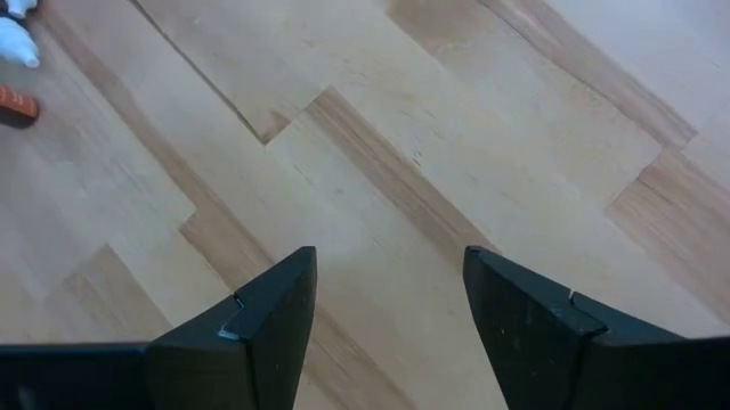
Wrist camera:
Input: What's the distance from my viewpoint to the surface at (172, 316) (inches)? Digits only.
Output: 6.7
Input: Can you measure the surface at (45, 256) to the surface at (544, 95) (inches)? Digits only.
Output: 9.9
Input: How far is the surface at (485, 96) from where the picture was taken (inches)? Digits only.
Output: 6.8
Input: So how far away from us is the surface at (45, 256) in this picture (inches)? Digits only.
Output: 7.1
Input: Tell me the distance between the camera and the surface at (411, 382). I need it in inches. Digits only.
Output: 6.2
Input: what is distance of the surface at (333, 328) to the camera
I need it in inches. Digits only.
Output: 6.4
